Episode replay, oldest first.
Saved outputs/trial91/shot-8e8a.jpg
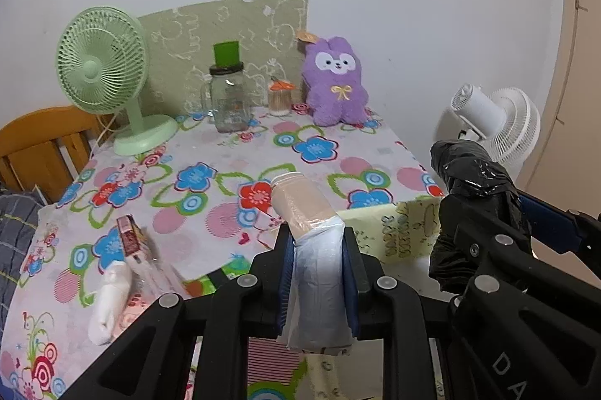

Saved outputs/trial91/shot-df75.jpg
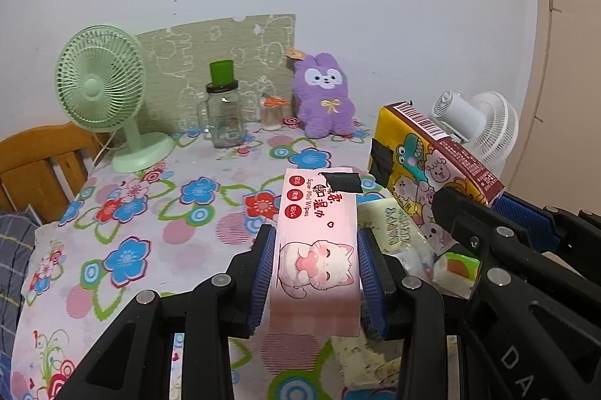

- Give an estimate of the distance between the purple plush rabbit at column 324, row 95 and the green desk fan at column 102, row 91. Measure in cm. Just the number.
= 46.5
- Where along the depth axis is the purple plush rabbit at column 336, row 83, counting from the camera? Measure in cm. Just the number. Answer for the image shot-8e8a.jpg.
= 52.2
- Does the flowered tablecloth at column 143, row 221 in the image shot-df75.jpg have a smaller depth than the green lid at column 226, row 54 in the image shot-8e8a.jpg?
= yes
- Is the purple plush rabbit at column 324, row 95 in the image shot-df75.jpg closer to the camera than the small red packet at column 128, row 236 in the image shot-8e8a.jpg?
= no
